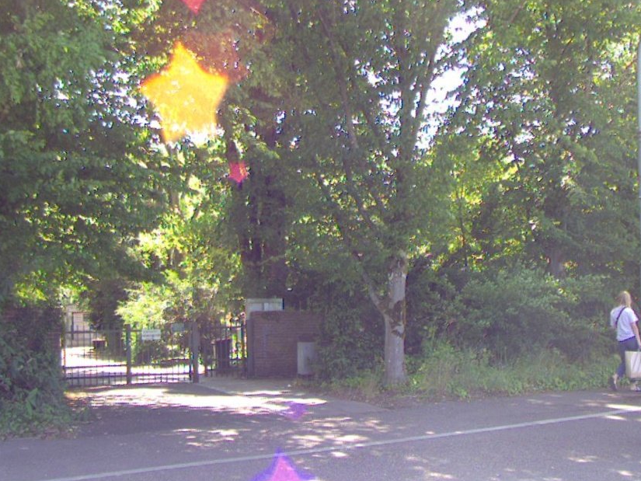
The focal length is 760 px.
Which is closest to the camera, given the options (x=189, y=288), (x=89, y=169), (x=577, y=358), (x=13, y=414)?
(x=13, y=414)

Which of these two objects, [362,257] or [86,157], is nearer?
[86,157]

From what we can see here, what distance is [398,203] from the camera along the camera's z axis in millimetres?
12425

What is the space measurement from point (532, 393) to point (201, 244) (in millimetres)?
14078

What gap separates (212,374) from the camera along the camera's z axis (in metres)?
17.2

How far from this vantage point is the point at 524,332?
14285mm

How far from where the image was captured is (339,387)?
1274 centimetres

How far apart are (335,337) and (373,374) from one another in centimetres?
121

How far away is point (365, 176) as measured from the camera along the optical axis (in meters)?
12.8

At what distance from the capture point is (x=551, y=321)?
14.4 m

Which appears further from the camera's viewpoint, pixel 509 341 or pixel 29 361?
pixel 509 341

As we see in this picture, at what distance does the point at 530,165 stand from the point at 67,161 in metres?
9.22

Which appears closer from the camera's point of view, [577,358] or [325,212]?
[325,212]

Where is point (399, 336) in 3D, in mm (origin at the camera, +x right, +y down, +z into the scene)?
(1517, 1797, 14907)

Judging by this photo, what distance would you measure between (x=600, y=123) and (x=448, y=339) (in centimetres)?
506

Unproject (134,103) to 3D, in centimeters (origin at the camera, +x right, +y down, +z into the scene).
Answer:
(-251, -176, 1026)

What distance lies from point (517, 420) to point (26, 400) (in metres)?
6.20

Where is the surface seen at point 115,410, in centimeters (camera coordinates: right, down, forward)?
(-281, 223, 1019)

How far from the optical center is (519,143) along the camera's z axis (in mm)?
15886

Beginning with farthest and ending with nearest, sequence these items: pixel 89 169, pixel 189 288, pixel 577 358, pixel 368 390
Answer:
pixel 189 288, pixel 577 358, pixel 368 390, pixel 89 169

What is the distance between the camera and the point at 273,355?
59.3 feet

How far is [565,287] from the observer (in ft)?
44.6

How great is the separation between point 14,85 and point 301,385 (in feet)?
25.3
